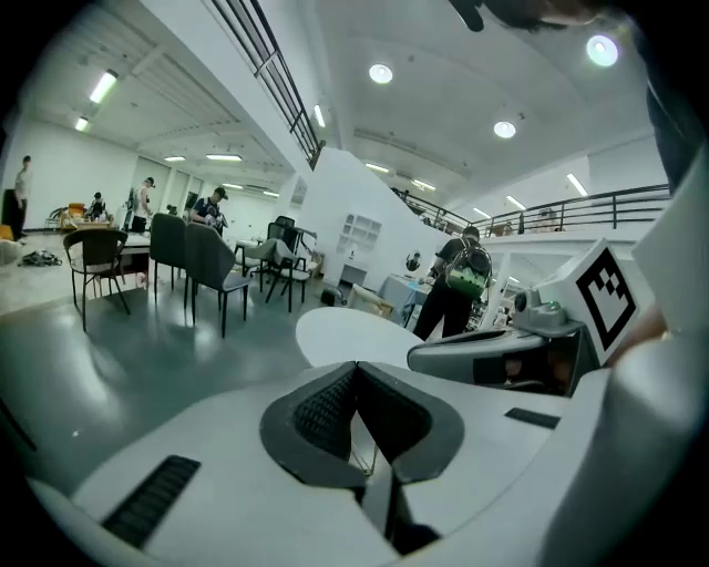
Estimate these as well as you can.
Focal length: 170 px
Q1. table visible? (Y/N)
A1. Y

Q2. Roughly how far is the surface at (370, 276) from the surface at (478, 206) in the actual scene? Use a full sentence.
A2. The distance from the surface at (370, 276) to the surface at (478, 206) is 7.54 m.

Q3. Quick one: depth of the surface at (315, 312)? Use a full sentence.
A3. The picture puts the surface at (315, 312) at a depth of 0.60 m.

